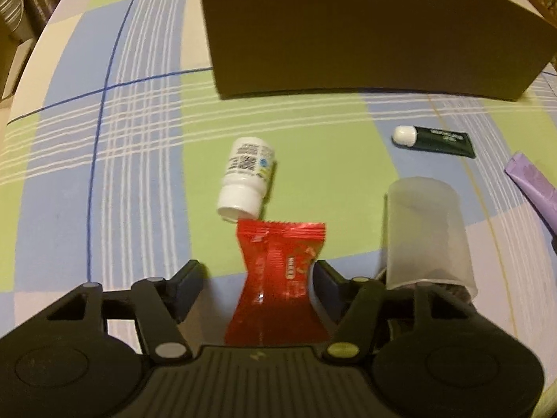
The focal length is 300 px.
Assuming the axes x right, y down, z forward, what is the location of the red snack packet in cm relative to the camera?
(1.1, 3.3, 14.8)
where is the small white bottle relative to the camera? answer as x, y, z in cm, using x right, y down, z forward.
(-0.5, -1.0, 16.4)
